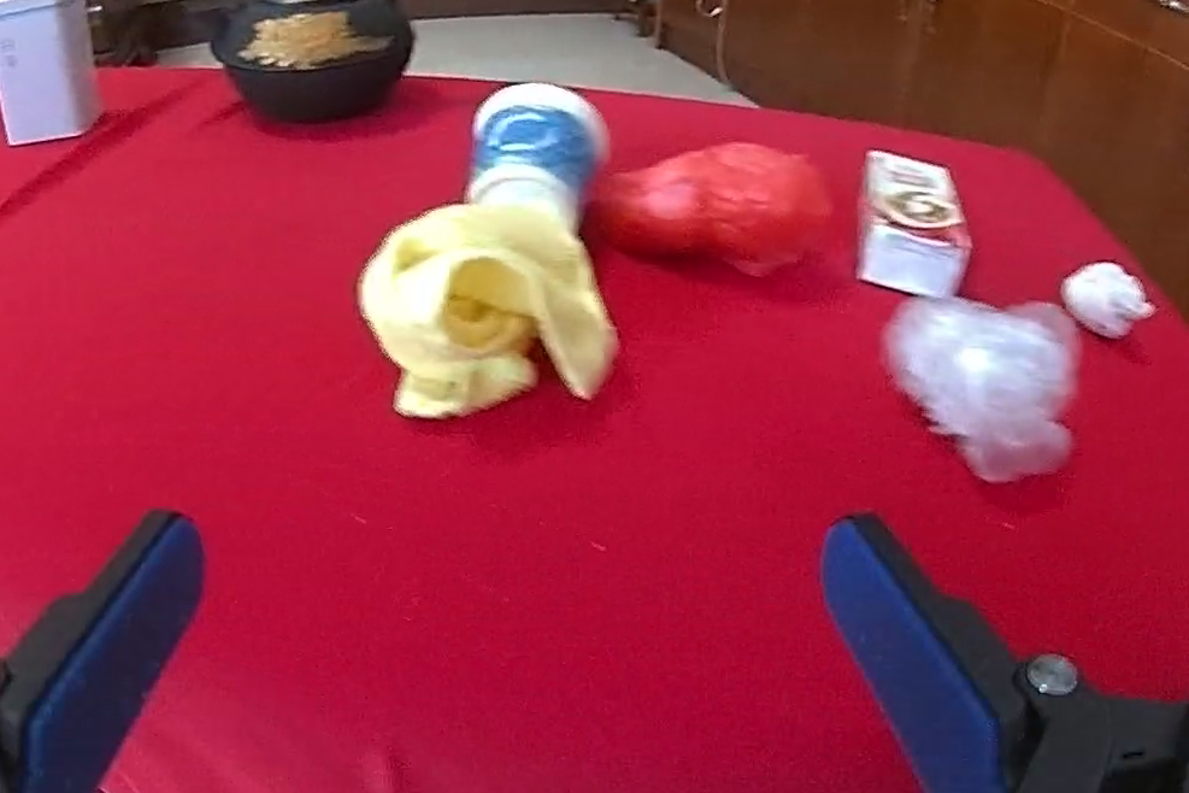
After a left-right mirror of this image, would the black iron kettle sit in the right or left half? right
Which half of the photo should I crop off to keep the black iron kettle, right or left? right
